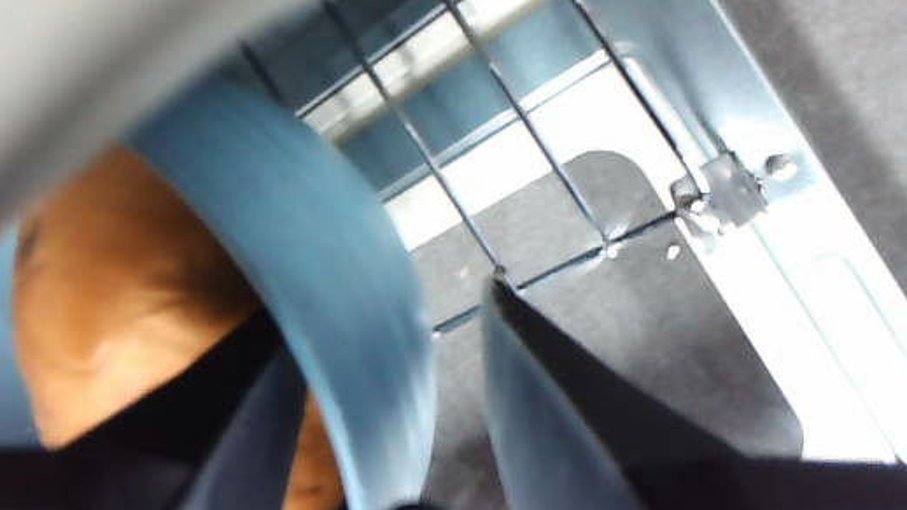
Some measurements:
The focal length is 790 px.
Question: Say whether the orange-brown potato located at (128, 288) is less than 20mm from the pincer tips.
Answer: no

